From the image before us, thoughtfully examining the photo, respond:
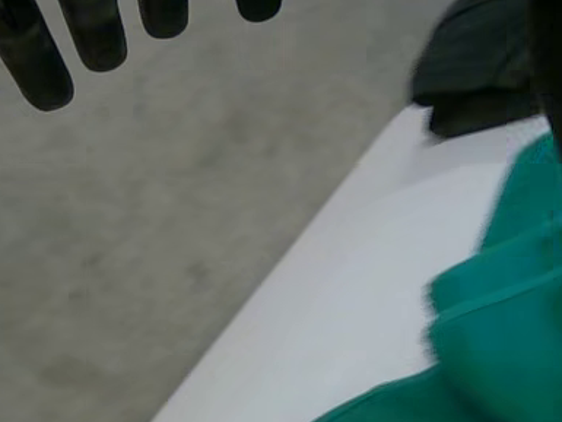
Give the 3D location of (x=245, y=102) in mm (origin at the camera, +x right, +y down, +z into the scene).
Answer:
(-48, -146, 785)

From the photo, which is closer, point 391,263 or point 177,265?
point 391,263

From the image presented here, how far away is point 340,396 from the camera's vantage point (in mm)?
366

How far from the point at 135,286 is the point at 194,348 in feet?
0.330

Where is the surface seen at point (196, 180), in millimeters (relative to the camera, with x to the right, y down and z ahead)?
(-106, -38, 719)

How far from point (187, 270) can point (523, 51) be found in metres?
0.425

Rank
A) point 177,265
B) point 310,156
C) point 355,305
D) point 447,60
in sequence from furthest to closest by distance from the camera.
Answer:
point 310,156 > point 177,265 > point 447,60 > point 355,305

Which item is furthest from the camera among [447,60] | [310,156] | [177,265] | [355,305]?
[310,156]

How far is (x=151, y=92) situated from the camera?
71.6 cm

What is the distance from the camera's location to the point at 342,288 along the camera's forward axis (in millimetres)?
507

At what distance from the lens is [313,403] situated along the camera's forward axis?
15.10 inches

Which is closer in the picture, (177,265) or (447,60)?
(447,60)

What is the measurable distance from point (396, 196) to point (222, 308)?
254 mm

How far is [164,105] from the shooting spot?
721mm

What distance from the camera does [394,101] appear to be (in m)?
0.930

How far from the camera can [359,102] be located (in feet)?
2.921

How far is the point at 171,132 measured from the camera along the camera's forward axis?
2.357ft

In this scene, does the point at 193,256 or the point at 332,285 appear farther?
the point at 193,256

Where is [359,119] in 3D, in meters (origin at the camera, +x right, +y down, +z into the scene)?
(0.120, -0.139, 0.882)

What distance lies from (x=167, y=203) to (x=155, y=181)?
0.098 ft

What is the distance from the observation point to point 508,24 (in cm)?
51.9

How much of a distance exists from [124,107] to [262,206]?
0.695ft

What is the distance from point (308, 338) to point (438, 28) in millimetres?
363
